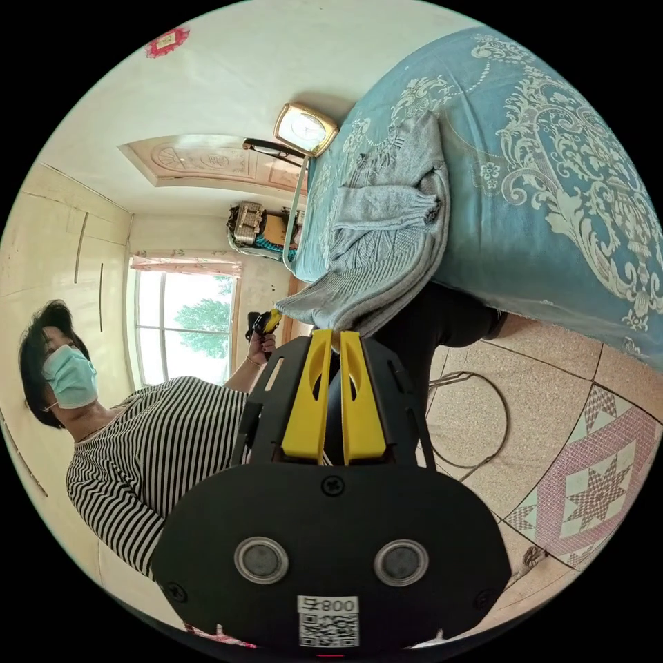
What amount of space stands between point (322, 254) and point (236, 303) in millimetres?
2827

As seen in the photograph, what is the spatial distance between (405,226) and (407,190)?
0.277 ft

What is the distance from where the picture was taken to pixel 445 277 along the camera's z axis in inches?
12.38

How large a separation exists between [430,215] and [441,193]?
4.8cm

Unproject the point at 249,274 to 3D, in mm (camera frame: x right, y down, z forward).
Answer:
(-1439, -1031, 2978)

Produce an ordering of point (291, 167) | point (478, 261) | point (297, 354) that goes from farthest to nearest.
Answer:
point (291, 167) > point (478, 261) > point (297, 354)

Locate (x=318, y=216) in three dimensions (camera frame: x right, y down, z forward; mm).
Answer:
(-85, -622, 896)

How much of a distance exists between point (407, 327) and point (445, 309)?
0.108m

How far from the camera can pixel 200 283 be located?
2.798 m

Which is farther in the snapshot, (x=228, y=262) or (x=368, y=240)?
(x=228, y=262)

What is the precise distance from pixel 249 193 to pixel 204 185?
56.9cm

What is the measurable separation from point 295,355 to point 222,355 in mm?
3996

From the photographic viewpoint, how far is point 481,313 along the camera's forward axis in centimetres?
42.0

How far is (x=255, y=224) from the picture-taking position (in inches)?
83.13

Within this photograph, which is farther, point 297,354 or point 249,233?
point 249,233

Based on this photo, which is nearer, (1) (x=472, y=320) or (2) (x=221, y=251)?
(1) (x=472, y=320)

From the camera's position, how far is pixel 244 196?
1866mm

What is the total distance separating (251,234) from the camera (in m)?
2.152

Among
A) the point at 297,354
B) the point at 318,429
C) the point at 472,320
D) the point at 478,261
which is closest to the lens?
the point at 318,429

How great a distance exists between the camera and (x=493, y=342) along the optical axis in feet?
1.975

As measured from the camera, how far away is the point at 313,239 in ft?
3.009

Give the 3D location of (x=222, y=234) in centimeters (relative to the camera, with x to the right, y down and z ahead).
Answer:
(-185.3, -165.8, 259.5)

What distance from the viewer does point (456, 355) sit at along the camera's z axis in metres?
0.753
